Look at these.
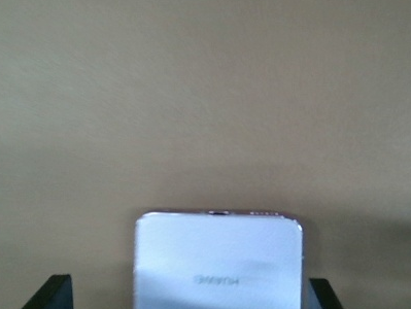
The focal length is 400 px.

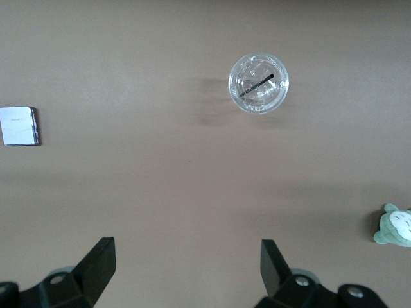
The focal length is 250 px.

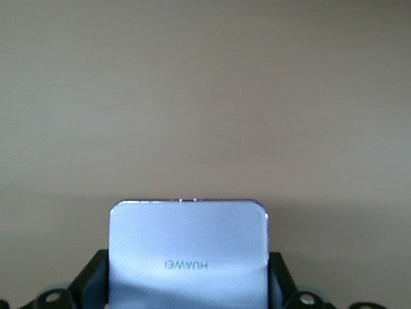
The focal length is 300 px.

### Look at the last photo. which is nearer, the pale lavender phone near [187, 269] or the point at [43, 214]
pale lavender phone near [187, 269]

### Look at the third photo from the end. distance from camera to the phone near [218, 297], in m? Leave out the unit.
0.183

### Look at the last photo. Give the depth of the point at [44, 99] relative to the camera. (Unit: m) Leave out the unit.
0.232

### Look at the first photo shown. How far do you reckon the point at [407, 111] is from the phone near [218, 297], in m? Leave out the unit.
0.126

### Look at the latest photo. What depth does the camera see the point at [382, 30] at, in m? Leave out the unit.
0.244

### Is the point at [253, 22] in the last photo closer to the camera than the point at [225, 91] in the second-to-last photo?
Yes.

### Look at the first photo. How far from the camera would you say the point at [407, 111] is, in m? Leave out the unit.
0.188

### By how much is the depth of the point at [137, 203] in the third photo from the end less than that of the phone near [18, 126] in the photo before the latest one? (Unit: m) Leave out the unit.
0.355

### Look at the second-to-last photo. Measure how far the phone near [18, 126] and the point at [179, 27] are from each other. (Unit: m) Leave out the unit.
0.423

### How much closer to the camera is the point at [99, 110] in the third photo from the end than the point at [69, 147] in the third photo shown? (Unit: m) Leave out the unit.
0.032

